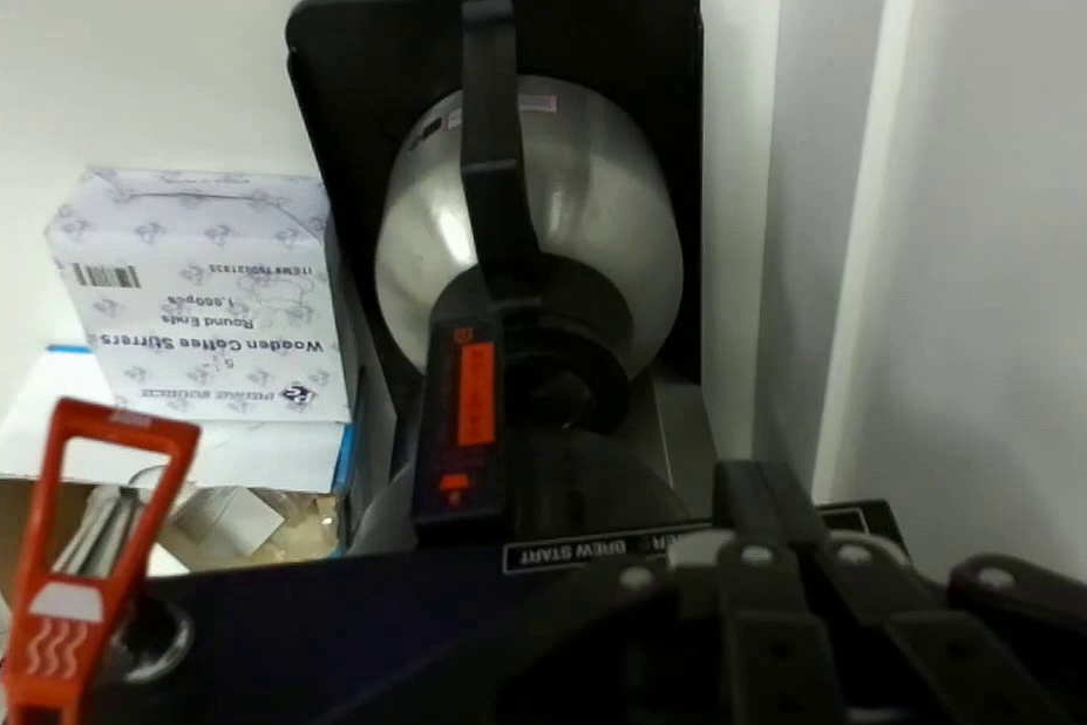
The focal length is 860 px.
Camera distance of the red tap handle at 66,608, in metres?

0.161 m

